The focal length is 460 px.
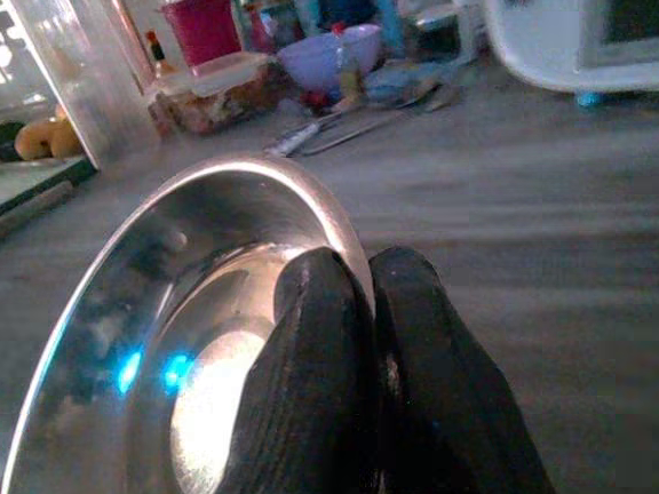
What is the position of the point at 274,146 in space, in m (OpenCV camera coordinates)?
(-0.055, -0.099, 0.457)

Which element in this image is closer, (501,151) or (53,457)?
(53,457)

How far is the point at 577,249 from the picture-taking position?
0.210 m

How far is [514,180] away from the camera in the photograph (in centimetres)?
28.1

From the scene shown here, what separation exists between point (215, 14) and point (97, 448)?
651mm

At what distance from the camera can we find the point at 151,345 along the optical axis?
16.8 centimetres

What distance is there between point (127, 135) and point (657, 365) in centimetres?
51.7

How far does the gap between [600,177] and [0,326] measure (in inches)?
14.73

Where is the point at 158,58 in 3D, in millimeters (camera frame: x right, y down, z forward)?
(-256, -281, 683)

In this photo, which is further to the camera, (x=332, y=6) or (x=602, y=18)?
(x=332, y=6)

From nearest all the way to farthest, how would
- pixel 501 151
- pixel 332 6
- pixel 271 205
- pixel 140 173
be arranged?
pixel 271 205 < pixel 501 151 < pixel 140 173 < pixel 332 6

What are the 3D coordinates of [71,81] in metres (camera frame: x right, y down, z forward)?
(-0.272, -0.174, 0.480)

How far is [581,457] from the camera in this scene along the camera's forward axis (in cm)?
13.6

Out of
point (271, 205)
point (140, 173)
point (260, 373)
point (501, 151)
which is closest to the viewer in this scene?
point (260, 373)

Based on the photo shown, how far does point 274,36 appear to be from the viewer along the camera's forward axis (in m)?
0.692

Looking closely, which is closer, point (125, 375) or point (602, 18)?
point (125, 375)

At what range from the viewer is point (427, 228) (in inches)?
10.25

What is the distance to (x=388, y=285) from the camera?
81 millimetres

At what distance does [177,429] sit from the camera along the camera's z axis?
155 mm

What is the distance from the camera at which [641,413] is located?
0.142m

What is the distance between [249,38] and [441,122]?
1.414ft

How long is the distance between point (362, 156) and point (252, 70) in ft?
0.782

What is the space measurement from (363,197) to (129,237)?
0.182m
